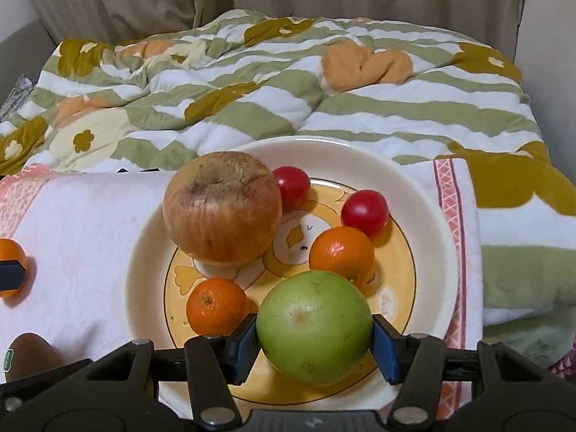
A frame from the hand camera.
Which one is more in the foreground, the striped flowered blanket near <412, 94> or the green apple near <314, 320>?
green apple
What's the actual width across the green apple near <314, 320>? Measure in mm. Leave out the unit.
44
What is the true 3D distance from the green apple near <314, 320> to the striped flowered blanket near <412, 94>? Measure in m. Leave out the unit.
0.65
